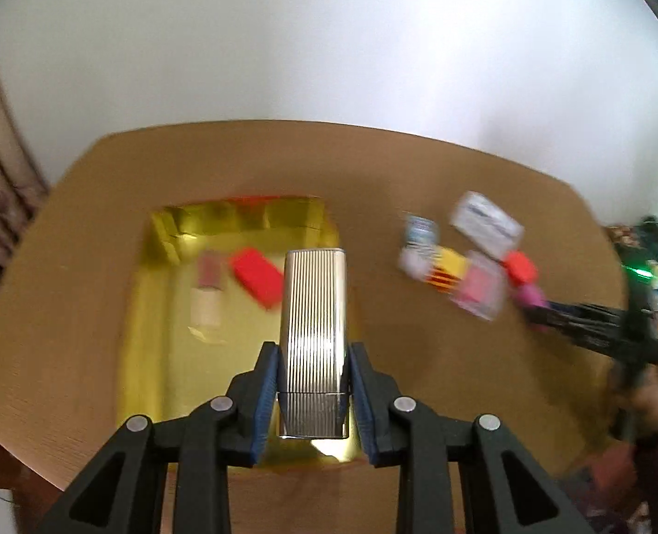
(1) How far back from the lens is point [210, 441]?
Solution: approximately 58 millimetres
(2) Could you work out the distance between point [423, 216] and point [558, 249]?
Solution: approximately 272 millimetres
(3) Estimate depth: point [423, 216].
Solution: approximately 361 millimetres
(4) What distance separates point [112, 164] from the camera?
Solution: approximately 371 millimetres
